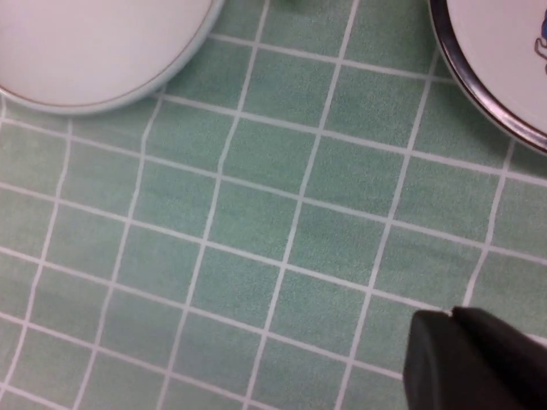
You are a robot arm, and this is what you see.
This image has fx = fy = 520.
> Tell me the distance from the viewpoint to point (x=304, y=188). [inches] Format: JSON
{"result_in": 11.2}
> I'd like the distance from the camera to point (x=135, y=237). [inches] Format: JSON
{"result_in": 11.8}
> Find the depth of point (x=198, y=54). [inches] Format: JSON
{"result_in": 11.7}
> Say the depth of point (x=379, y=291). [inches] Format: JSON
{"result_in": 10.8}
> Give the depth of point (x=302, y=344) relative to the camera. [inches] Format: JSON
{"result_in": 11.0}
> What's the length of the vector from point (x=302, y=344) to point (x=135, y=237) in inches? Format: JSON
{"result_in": 4.5}
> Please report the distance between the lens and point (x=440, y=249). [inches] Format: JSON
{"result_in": 10.7}
